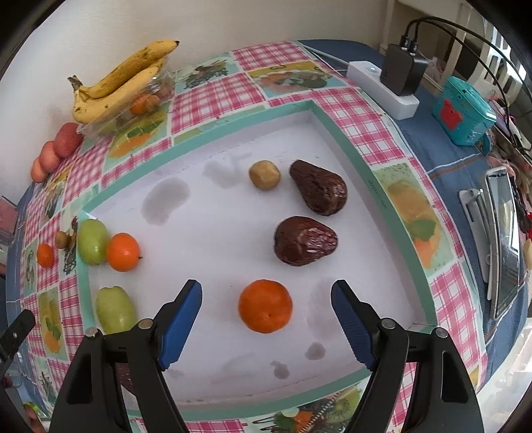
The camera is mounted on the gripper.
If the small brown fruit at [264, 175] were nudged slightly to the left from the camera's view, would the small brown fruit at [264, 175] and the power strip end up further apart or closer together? Further apart.
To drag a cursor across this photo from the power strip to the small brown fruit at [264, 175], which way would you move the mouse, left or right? Left.
